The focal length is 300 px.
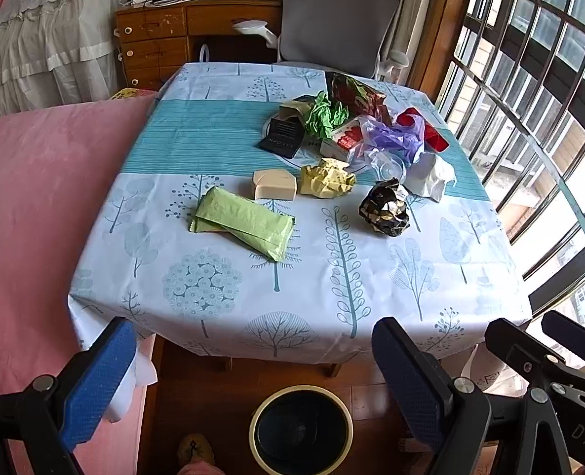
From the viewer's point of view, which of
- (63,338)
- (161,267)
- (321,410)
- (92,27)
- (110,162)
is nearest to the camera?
(161,267)

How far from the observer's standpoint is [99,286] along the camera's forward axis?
0.300 metres

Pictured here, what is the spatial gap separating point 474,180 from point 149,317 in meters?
0.605

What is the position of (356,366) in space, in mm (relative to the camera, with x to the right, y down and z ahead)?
(222, 423, 932)

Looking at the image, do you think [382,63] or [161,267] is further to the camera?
[382,63]

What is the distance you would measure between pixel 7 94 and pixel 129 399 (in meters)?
1.721

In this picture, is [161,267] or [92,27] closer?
[161,267]

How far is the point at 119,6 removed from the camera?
38.33 inches

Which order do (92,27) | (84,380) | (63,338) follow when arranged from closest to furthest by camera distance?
(84,380), (63,338), (92,27)

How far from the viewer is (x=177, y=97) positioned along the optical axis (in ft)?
1.808

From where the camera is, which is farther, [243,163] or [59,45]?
[59,45]

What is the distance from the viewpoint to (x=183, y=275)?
32.7 cm

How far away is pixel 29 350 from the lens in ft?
1.106

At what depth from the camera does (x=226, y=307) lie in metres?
0.313

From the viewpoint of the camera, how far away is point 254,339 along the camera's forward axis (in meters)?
0.330

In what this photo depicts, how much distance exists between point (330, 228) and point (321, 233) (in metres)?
0.016

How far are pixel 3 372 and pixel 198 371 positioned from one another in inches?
24.04

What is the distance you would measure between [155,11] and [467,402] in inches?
58.71

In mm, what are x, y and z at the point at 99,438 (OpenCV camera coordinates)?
(-286, 319, 326)

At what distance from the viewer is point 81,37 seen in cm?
89.4

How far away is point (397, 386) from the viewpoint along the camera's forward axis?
9.2 centimetres

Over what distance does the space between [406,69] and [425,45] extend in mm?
152

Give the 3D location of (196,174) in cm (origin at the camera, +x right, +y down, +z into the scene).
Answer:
(-13.9, -9.3, 42.3)
